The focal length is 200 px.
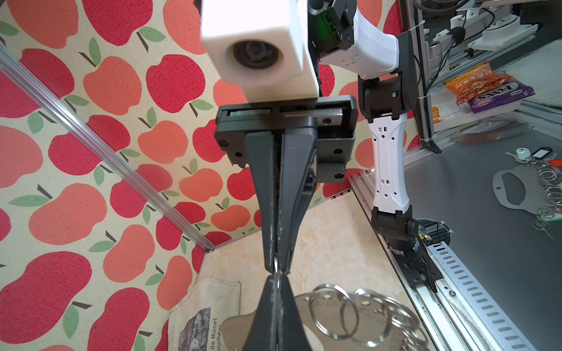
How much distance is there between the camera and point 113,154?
713 millimetres

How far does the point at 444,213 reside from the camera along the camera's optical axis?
0.521m

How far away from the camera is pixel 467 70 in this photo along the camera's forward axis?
879 mm

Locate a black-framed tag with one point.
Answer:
(540, 152)

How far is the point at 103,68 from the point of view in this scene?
0.578 metres

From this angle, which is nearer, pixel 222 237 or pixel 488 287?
pixel 488 287

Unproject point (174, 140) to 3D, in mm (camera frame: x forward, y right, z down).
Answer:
(699, -361, -103)

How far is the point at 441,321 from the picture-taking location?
1.277 feet

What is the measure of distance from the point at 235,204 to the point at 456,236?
2.360 ft

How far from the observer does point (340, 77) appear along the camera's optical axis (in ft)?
1.996

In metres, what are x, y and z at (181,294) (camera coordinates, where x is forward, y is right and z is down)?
(0.772, -0.374, 0.449)

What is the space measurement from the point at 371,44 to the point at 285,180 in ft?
0.927

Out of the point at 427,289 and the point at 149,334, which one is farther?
the point at 149,334

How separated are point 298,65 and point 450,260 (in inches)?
22.78

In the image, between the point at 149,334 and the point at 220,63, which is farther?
the point at 149,334

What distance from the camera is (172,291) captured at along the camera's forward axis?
29.30 inches

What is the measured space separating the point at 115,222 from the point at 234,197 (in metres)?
0.410

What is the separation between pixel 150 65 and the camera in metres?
0.576
